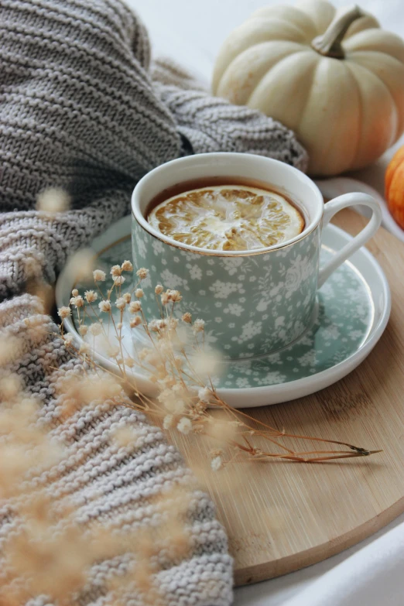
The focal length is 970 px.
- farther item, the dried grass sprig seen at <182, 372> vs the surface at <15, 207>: surface at <15, 207>
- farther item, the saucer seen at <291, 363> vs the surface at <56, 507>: saucer seen at <291, 363>
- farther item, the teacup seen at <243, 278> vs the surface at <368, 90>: surface at <368, 90>
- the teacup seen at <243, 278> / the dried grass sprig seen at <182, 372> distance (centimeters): 5.0
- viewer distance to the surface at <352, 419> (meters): 0.426
